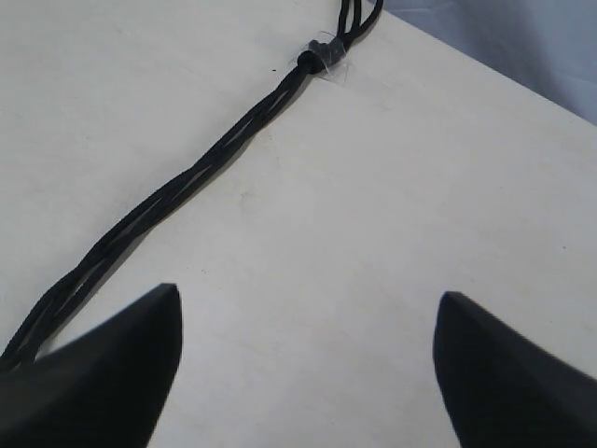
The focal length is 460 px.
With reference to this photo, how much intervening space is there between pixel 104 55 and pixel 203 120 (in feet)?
0.374

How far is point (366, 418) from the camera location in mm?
303

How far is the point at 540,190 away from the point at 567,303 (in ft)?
0.339

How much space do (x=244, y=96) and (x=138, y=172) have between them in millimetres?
119

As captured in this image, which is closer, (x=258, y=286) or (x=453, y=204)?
(x=258, y=286)

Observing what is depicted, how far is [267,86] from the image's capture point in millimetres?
430

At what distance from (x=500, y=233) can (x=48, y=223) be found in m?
0.354

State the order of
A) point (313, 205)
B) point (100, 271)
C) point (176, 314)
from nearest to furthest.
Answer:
point (176, 314)
point (100, 271)
point (313, 205)

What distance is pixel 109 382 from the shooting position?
0.080m

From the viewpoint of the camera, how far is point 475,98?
1.506 feet

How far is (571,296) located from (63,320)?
375 mm

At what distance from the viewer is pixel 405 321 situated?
0.338 meters

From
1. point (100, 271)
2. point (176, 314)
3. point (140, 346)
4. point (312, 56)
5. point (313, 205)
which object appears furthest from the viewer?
point (312, 56)

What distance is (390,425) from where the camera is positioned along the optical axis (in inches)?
11.94

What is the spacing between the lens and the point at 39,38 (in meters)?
0.420

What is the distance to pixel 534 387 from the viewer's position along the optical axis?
7.4 centimetres

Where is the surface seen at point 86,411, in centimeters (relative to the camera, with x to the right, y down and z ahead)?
(-3.2, 3.2, 7.1)

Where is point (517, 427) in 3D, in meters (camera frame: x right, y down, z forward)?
(0.037, 0.038, 0.079)

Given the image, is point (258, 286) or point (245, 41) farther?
point (245, 41)

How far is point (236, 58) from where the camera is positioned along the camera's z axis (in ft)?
1.449

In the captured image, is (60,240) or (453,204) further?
(453,204)

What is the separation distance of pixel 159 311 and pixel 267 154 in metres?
0.299

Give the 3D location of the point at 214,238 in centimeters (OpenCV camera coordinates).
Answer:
(-6.4, 2.5, 34.9)
